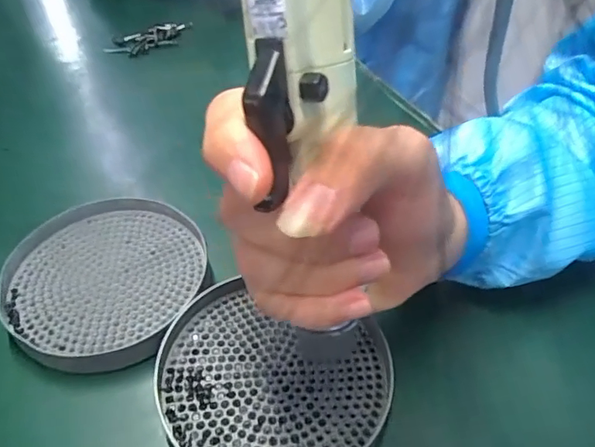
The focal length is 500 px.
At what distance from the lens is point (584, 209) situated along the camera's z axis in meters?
0.27

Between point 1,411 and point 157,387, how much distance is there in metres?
0.08

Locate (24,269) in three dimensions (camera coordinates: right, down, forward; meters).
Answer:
(-0.165, 0.028, 0.304)

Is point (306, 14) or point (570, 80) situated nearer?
point (306, 14)

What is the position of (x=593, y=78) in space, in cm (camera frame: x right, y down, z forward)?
(19.5, -9.5, 33.0)

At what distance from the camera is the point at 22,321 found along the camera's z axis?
28.0 cm

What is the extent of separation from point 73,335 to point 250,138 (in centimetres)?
18.5

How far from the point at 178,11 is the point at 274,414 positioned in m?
0.47

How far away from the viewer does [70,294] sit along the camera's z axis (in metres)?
0.29

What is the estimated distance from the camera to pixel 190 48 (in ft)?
1.71

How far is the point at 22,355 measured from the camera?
0.883ft

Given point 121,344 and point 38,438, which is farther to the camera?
point 121,344

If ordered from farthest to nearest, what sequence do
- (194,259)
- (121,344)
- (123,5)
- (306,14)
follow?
(123,5) → (194,259) → (121,344) → (306,14)

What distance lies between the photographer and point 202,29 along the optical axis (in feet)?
1.76

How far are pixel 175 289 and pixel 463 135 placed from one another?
188 millimetres

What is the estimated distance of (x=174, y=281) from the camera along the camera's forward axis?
0.30 m

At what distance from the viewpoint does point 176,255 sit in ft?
1.03

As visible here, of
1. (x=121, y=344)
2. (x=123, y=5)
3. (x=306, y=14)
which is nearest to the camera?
(x=306, y=14)

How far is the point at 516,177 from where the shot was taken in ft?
0.87

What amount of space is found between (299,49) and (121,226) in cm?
22.1

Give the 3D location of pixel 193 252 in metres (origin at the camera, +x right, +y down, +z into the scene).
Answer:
(-0.065, 0.018, 0.314)

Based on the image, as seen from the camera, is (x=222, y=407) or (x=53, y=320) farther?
(x=53, y=320)

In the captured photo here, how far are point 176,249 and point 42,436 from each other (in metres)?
0.12
